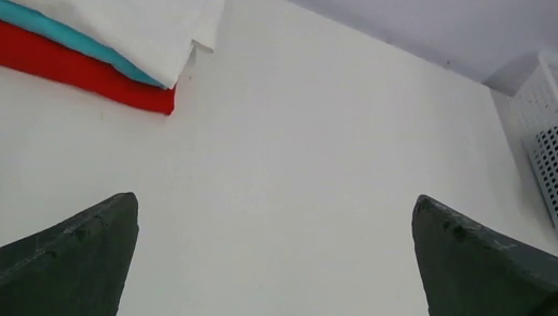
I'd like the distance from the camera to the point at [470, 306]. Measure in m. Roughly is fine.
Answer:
0.10 m
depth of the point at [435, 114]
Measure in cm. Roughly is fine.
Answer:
71 cm
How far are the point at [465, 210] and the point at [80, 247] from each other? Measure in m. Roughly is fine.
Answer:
0.60 m
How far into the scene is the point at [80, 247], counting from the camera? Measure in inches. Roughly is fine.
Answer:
4 in
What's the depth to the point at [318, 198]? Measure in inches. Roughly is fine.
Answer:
20 in
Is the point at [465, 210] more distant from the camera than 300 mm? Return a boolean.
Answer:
True
